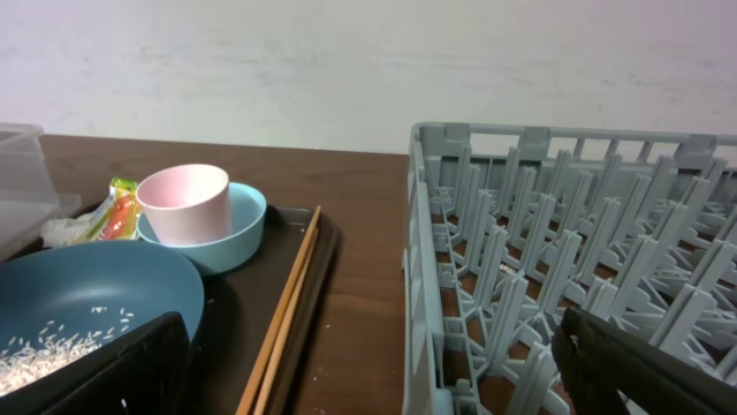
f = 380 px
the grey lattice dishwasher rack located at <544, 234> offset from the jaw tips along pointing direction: 21.9 cm
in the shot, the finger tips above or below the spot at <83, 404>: above
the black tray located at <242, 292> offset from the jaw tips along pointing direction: 20.2 cm
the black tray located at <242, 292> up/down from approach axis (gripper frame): 14.0 cm down
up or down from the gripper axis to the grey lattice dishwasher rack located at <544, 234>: down
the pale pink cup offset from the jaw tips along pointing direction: 24.8 cm
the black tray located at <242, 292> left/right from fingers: 11.2 cm left
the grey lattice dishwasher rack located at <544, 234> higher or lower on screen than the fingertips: higher
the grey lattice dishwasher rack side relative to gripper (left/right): right
